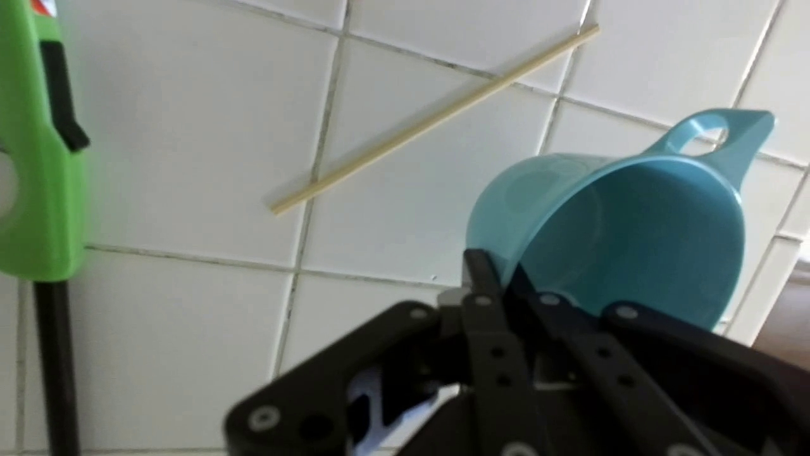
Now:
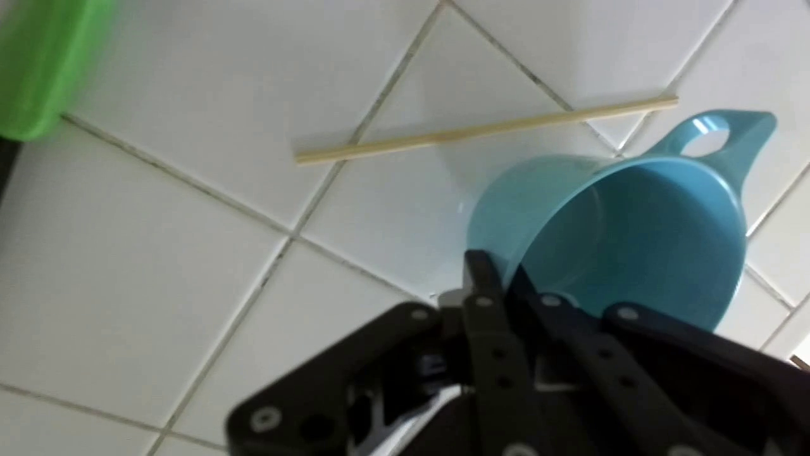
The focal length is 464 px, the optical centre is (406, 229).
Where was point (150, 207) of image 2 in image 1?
[177, 289]
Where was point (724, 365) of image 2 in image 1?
on the gripper
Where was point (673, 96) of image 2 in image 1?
[593, 24]
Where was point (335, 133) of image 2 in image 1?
[296, 179]
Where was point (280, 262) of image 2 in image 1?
[294, 295]
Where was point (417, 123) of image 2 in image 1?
[361, 144]
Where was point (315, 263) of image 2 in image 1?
[323, 286]
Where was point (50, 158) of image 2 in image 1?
[91, 280]
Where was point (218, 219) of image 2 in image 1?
[232, 279]
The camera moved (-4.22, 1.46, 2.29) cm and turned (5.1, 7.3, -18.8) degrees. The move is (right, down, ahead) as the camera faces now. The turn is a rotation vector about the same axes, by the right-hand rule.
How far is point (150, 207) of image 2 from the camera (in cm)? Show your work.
Same point in image 1: (177, 289)
Lens distortion: small
Corrected for the turn = (177, 289) rotated by (-5.1, -7.3, 18.8) degrees = (82, 243)
Parallax in x = 82 - 150 = -68 px
Pixels from centre = 82 - 406 = -324 px
Depth = (focal length × move right - pixels from centre × move ahead) / parallax = (464 × (-4.22) - (-324) × 2.29) / (-68) = (-1958.08 - (-741.96)) / (-68) = -1216.12 / (-68) = 17.9 cm
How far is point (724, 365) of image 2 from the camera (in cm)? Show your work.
Same point in image 1: it moves with the camera, so can't triangulate
Depth ≈ 10.0 cm
